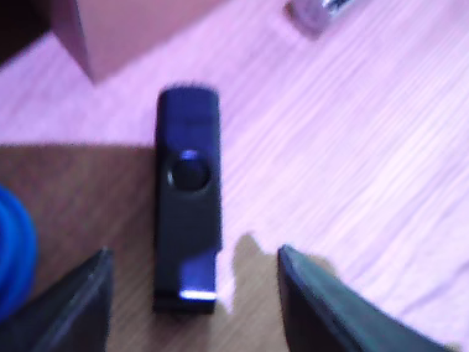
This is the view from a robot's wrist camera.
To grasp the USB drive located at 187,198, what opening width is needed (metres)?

0.019 m

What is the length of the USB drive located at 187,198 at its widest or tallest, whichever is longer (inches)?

2.7 in

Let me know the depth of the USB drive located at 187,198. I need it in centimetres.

16.0 cm

